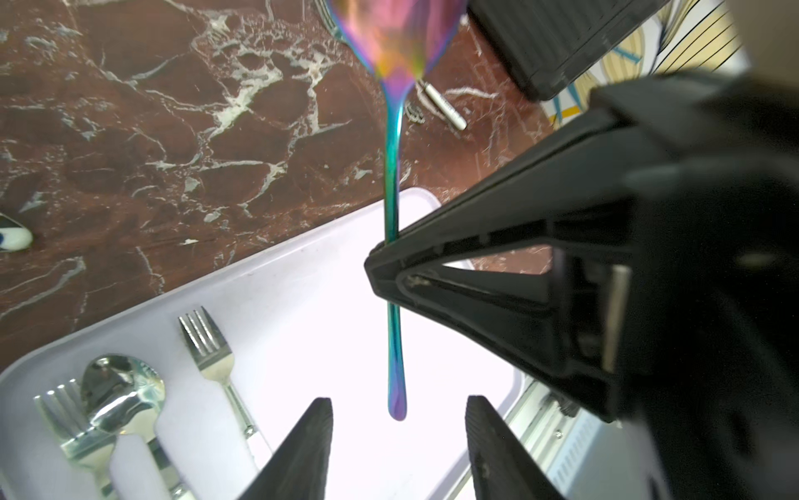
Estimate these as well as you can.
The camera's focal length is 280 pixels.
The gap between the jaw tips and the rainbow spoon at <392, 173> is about 7 cm.
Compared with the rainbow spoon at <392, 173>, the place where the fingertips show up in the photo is lower.
